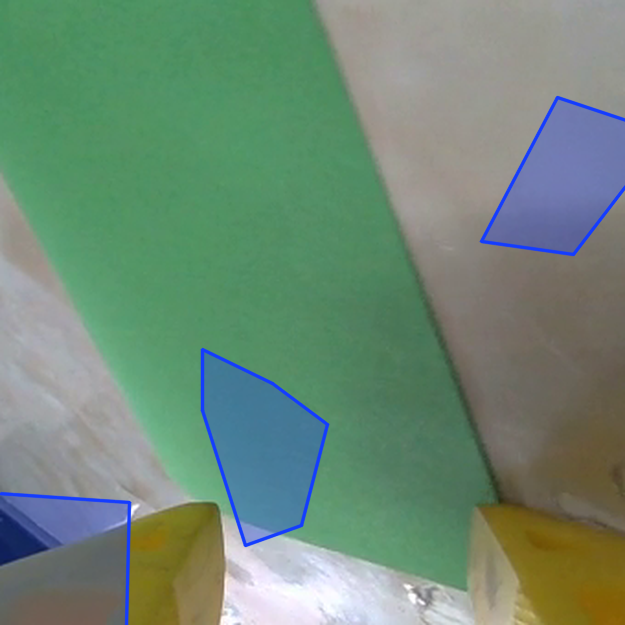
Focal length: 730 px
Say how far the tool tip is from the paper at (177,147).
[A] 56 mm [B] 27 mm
[A] 56 mm
